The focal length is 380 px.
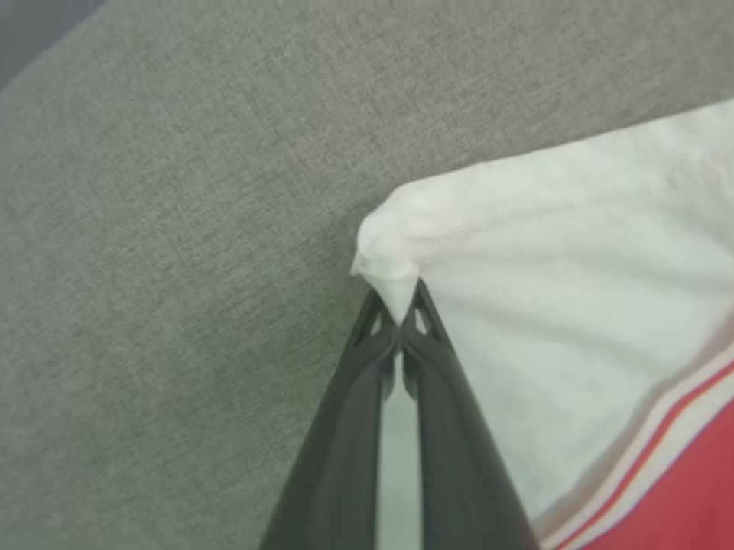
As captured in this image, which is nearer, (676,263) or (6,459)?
(676,263)

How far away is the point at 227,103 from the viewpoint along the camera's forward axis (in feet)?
0.353

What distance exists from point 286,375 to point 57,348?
0.239 ft

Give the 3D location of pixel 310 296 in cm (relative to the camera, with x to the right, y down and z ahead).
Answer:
(-1.6, 0.6, 10.8)

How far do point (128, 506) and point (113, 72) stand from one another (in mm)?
136

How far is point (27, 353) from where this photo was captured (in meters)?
0.118

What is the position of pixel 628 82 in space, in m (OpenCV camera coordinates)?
(0.072, -0.053, 0.096)

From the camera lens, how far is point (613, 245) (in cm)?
10.1

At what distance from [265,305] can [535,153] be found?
87mm

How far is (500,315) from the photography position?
10.5 centimetres

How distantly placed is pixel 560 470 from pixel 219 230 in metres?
0.123

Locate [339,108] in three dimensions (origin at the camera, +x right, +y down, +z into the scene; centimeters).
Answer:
(-0.8, -4.7, 10.4)

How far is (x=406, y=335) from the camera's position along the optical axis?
84mm

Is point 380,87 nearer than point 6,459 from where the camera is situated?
Yes

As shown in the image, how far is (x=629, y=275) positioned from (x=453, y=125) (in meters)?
0.066

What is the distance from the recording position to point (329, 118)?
0.104 meters

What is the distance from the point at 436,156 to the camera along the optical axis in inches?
3.99

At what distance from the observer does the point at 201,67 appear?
0.109 m

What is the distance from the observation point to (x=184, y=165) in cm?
11.0

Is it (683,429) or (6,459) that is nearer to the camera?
(683,429)

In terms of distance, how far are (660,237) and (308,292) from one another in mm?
101
